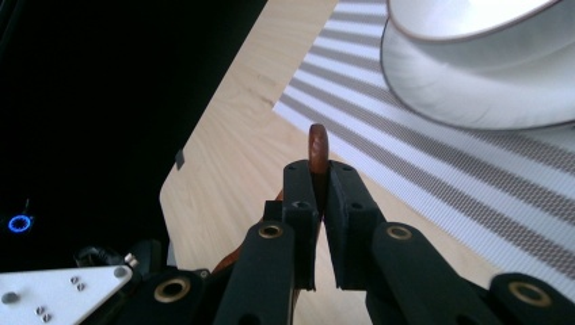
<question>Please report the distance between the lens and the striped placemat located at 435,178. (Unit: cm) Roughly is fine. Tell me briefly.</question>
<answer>The striped placemat located at 435,178 appears at a camera distance of 20 cm.</answer>
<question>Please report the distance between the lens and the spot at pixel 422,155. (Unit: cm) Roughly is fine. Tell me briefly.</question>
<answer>The spot at pixel 422,155 appears at a camera distance of 21 cm.</answer>
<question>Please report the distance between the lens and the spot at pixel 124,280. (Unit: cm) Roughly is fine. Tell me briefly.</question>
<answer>The spot at pixel 124,280 appears at a camera distance of 18 cm.</answer>
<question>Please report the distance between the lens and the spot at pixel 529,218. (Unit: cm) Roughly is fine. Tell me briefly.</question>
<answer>The spot at pixel 529,218 appears at a camera distance of 16 cm.</answer>
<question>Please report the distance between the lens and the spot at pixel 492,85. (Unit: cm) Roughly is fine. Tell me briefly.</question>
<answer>The spot at pixel 492,85 appears at a camera distance of 18 cm.</answer>
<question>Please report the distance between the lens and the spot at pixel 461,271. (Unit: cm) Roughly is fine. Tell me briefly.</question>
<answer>The spot at pixel 461,271 appears at a camera distance of 17 cm.</answer>
